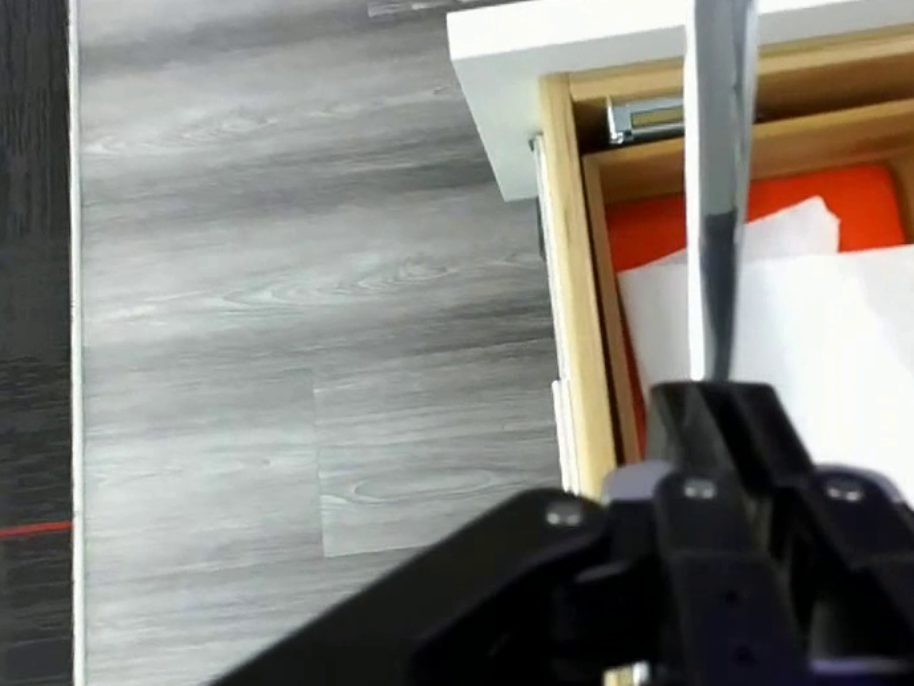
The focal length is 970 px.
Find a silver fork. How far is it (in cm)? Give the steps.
Position in the image: (720, 128)
Endpoints: (685, 126), (753, 128)
Apparent size = √((753 - 685)² + (128 - 126)²) = 68 px
Physical size ≈ 1.2 cm
Distance from the camera = focal length × physical size / apparent size = 970 × 1.2 / 68 = 17.1 cm
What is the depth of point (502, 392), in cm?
115.8
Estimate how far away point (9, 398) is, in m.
1.221
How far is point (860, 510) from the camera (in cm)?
12.3
